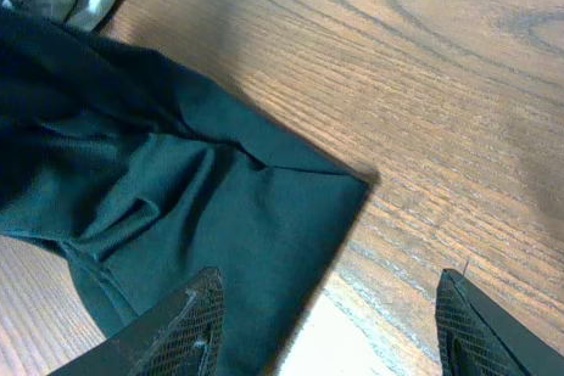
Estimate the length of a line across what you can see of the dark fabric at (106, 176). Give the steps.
True span: about 18.4 cm
Edge pixels: (62, 253), (173, 62)
Apparent span = sqrt((173 - 62)^2 + (253 - 62)^2) = 221 px
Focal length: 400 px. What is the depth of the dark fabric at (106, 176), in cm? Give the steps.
Depth = focal length * true span / apparent span = 400 * 18.4 / 221 = 33.3 cm
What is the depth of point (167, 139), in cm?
32.3
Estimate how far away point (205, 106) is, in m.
0.326
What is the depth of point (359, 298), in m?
0.249
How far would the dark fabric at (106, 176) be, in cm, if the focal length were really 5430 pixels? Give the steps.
Depth = focal length * true span / apparent span = 5430 * 18.4 / 221 = 452.1 cm
